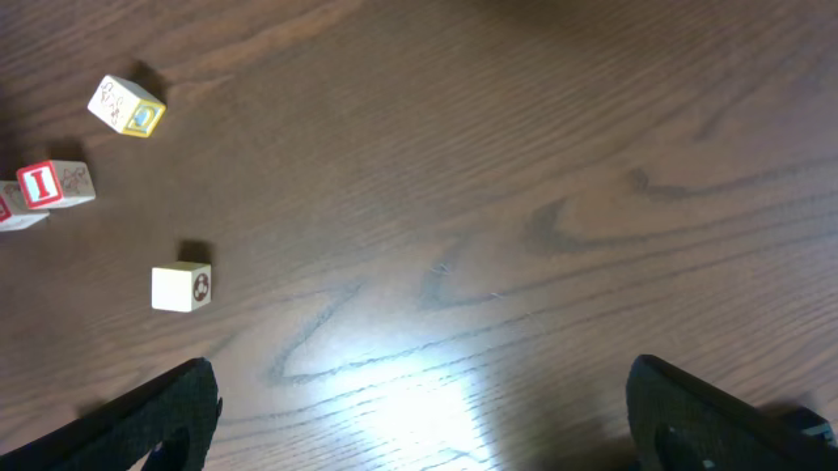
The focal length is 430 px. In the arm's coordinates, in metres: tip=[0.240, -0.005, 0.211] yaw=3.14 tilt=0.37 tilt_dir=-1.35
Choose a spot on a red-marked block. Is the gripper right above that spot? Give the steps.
Red-marked block: pixel (56, 183)
Going straight down, the gripper lands at: (442, 258)
Gap right in the picture ≈ -0.279 m
Gap up in the picture ≈ 0.056 m
Picture right, in the arm's axes = (cos(yaw), sin(yaw)) = (cos(3.14), sin(3.14)) = (-1.000, 0.002)
Picture up, in the arm's axes = (-sin(yaw), cos(yaw)) = (-0.002, -1.000)
Move = gap right × picture right + gap up × picture up = -0.279 × (-1.000, 0.002) + 0.056 × (-0.002, -1.000) = (0.279, -0.057) m
New position = tip + move = (0.240, -0.005) + (0.279, -0.057) = (0.519, -0.062) m
Length of the move = √(0.279² + (-0.057)²) = 0.285 m
Lined up (within 0.02 m)? 0.285 ≥ 0.02, so no
